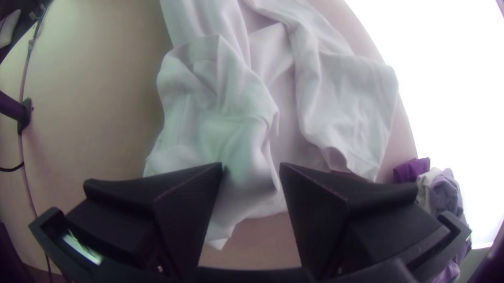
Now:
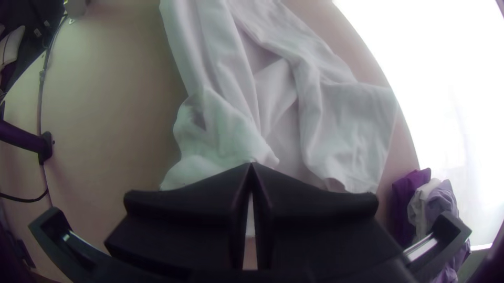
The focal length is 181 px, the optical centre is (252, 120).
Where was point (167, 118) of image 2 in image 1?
[147, 75]
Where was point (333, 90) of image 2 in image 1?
[331, 59]
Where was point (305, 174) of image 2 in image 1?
[301, 147]
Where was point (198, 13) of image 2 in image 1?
out of view
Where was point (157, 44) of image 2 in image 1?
[147, 5]
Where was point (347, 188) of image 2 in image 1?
[349, 165]
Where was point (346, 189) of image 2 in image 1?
[347, 167]
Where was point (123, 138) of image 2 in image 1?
[98, 98]
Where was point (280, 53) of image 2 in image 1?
[276, 18]
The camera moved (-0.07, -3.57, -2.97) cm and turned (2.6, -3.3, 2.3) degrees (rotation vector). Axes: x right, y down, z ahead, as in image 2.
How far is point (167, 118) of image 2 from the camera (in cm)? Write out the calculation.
In image 1: (147, 75)
Lens distortion: too large to triangulate
Estimated depth ≈ 21.5 cm
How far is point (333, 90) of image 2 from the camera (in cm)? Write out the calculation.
In image 1: (331, 59)
Lens distortion: too large to triangulate
Estimated depth ≈ 26.2 cm
